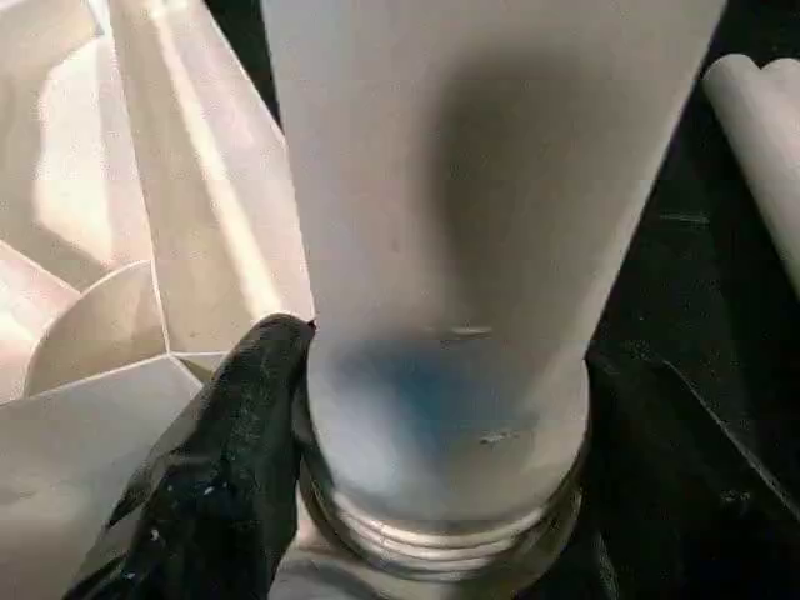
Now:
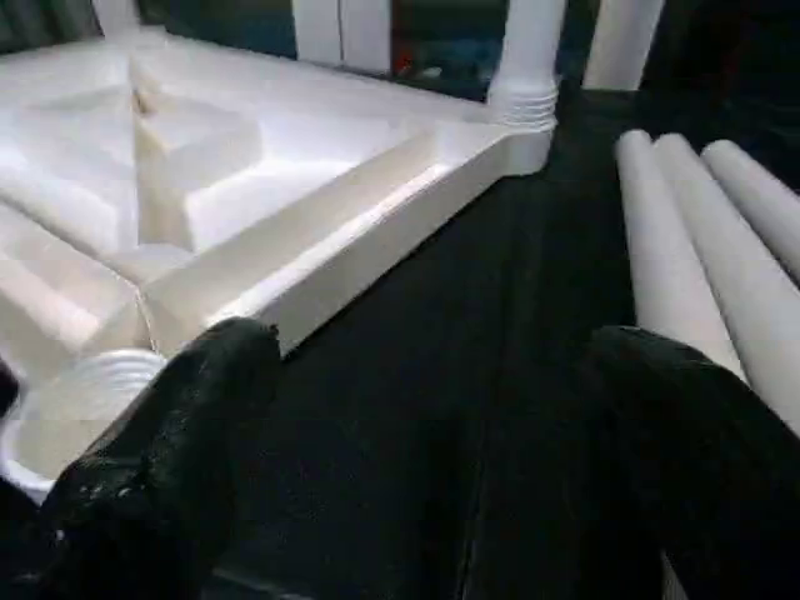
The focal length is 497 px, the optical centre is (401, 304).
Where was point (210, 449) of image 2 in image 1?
on the gripper
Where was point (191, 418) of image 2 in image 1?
on the gripper
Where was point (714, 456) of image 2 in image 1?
on the gripper
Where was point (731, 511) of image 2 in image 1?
on the gripper
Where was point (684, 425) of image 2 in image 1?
on the gripper
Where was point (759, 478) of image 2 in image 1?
on the gripper
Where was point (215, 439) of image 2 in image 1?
on the gripper
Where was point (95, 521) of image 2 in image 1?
on the gripper
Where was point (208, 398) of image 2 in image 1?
on the gripper
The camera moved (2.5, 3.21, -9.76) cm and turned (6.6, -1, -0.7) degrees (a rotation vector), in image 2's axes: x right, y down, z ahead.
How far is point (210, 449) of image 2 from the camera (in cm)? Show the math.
Match in image 1: it moves with the camera, so can't triangulate
Estimated depth ≈ 6.6 cm
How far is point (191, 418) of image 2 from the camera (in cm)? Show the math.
Match in image 1: it moves with the camera, so can't triangulate
Estimated depth ≈ 6.6 cm
